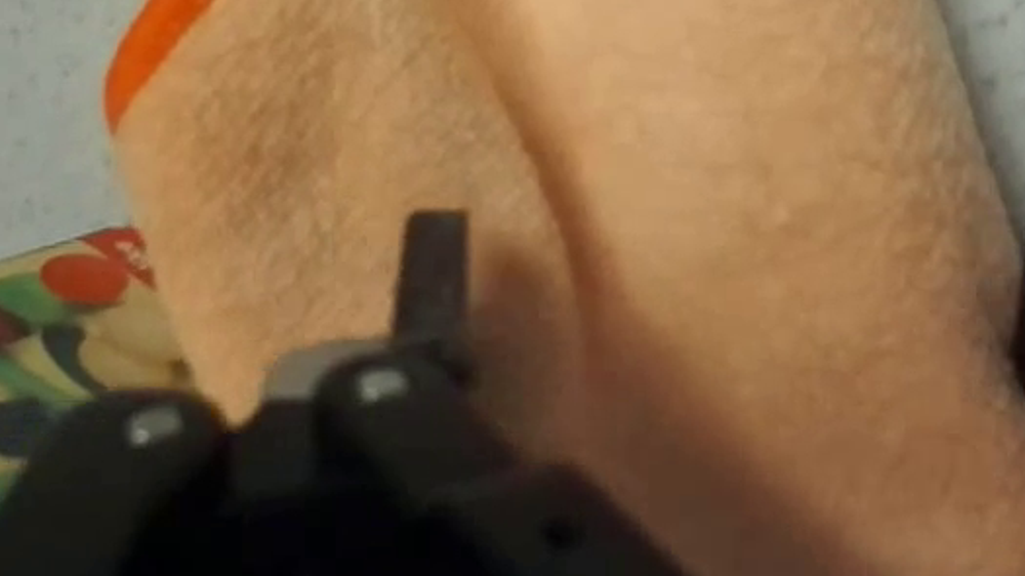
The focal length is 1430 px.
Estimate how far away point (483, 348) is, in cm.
17.4
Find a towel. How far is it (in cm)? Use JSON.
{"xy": [543, 4], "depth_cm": 18.6}
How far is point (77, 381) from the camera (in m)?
0.232
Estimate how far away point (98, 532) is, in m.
0.102
